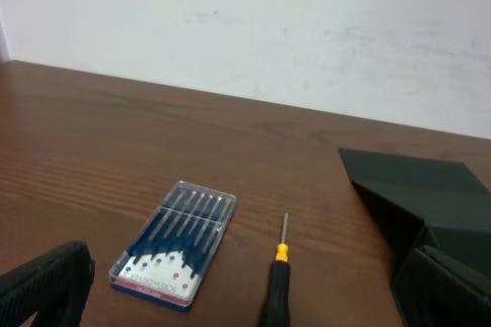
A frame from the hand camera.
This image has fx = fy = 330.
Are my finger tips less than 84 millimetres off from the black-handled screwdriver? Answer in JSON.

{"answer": false}

